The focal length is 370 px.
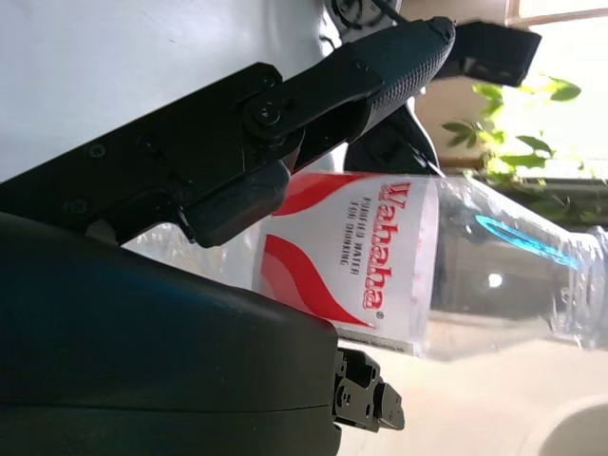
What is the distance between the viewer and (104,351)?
0.05 metres

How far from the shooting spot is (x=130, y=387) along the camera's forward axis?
53 millimetres

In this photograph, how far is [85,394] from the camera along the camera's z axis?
0.05 metres

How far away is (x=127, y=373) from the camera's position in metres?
0.05
